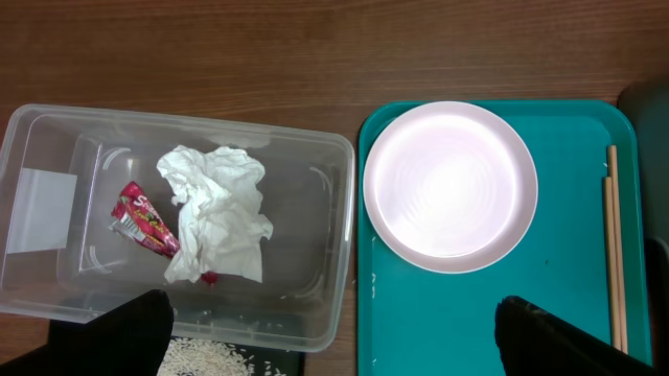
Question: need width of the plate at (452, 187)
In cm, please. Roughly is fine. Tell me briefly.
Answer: Just about 19 centimetres.

